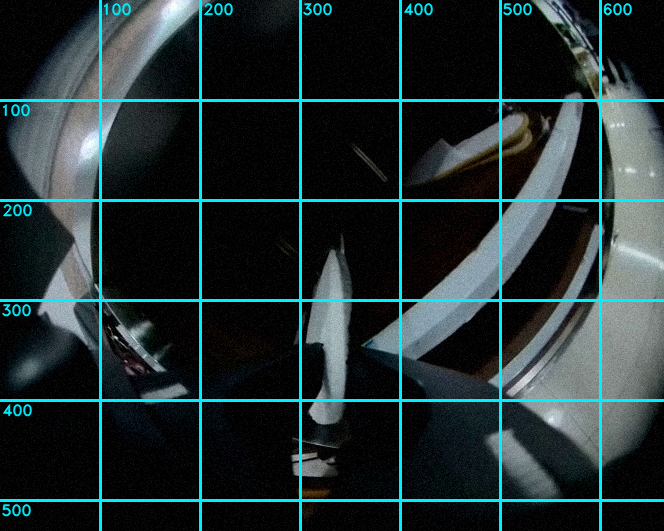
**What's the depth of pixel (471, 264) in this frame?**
Somewhere near 3.7 in.

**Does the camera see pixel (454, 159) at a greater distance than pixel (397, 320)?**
Yes

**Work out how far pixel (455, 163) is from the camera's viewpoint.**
I'd say 7.0 in.

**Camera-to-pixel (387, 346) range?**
Around 4.2 in.

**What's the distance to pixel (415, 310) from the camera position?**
Around 4.3 in.

